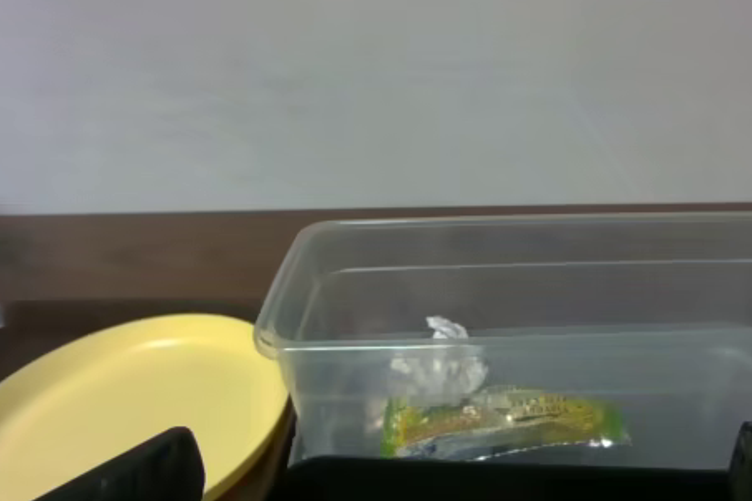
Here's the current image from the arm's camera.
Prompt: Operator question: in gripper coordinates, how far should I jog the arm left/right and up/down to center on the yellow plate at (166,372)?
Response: In the gripper's frame, pointing the fingers straight at the yellow plate at (166,372) calls for a shift of 7.9 inches left and 5.5 inches down.

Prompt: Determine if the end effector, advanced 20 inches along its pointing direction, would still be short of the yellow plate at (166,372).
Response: no

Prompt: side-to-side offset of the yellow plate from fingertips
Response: Compared with the fingertips, the yellow plate sits off to the side by 7.9 inches left.

